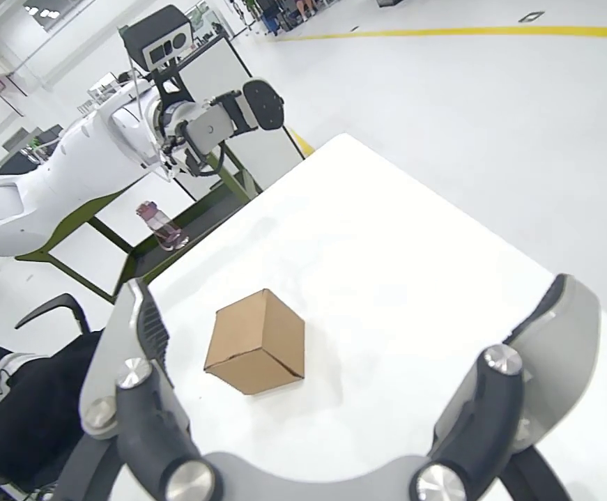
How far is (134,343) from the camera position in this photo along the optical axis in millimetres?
93

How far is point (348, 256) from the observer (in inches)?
18.74

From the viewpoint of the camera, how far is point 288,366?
37.1 centimetres

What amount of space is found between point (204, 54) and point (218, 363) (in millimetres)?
1464

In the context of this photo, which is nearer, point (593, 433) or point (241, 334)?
point (593, 433)

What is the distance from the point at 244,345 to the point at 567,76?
1.810 metres

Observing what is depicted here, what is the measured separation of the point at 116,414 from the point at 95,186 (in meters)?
0.559

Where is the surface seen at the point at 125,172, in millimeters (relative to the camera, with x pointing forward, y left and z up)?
(528, 274, 121)

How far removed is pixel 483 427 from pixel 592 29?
7.634ft

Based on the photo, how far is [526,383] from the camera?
0.074 metres

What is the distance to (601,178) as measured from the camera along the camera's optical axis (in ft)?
3.165

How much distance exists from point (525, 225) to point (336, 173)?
30.36 inches

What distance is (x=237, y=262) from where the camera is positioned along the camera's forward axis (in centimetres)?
64.3

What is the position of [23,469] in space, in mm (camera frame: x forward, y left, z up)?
(722, 627, -488)

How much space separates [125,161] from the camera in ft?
1.689

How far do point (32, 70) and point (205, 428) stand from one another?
276.09 inches

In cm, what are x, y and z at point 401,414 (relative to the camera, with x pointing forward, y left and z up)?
(29.4, -9.0, -15.1)

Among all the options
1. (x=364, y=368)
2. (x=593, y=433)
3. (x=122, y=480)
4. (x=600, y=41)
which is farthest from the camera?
(x=600, y=41)

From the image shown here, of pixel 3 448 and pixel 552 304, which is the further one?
pixel 3 448

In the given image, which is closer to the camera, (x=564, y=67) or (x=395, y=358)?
(x=395, y=358)

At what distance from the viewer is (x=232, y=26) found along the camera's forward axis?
4.821m

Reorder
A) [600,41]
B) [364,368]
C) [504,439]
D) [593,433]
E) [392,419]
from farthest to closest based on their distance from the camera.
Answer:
[600,41]
[364,368]
[392,419]
[593,433]
[504,439]

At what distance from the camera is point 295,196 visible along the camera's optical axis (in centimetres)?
67.8
